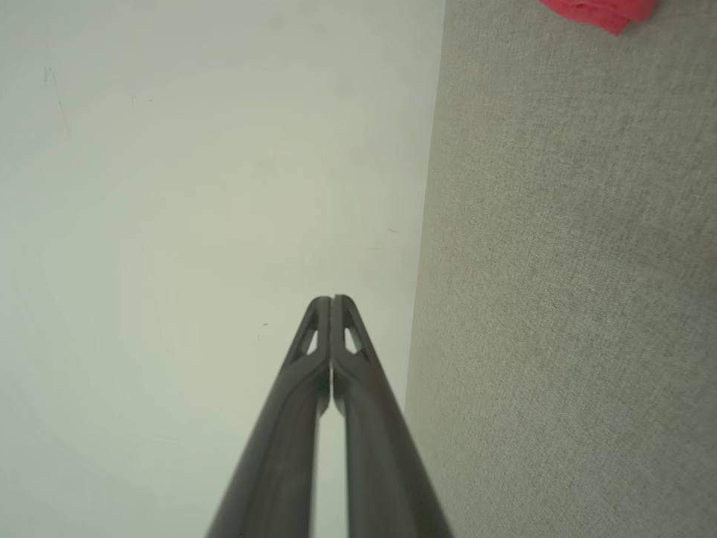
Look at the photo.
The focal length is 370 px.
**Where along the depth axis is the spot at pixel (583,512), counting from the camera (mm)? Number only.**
189

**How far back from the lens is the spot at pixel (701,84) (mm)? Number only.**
123

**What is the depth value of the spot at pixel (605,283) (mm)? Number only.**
169

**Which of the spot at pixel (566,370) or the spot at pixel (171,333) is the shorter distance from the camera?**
spot at pixel (566,370)

